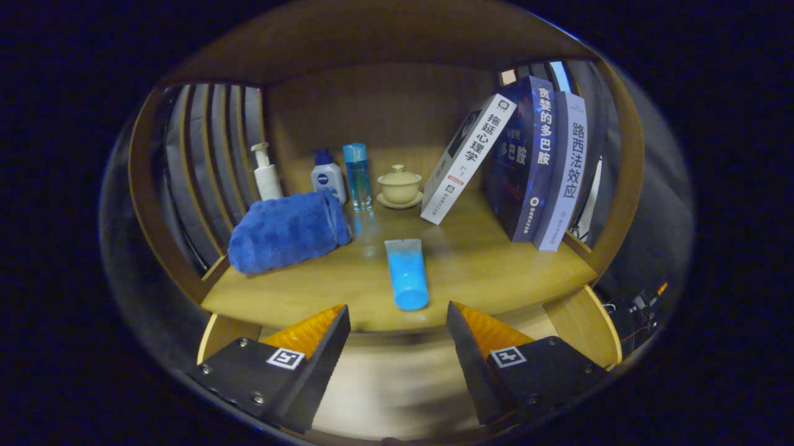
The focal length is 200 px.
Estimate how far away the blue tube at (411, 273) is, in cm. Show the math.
Physical size ≈ 3.2 cm
Edges: (390, 277), (425, 272)
Size in pixels = sqrt((425 - 390)^2 + (277 - 272)^2) = 35 px
Distance from the camera = focal length * physical size / size in pixels = 200 * 3.2 / 35 = 18.3 cm
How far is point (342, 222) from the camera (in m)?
0.257
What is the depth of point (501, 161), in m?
0.298
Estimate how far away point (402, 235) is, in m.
0.299
